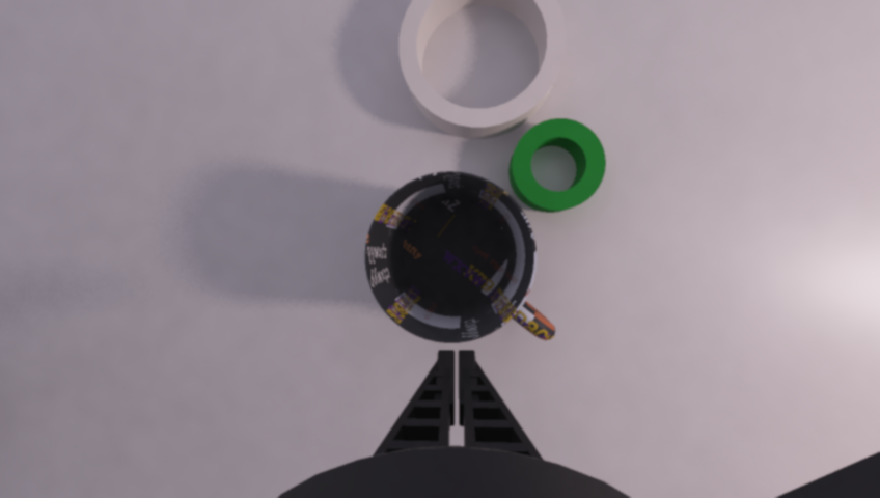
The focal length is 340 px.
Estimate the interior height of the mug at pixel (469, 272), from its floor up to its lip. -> Roughly 2.6 inches.
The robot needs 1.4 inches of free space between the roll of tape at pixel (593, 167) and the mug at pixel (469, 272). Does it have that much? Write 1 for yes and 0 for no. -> 0
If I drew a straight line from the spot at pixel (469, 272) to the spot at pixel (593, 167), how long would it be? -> Roughly 3.8 inches.
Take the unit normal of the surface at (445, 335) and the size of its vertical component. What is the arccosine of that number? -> Roughly 86°.
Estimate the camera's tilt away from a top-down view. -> Roughly 5°.
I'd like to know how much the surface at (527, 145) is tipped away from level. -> Roughly 0°.
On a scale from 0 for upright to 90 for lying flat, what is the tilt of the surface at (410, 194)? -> Roughly 4°.
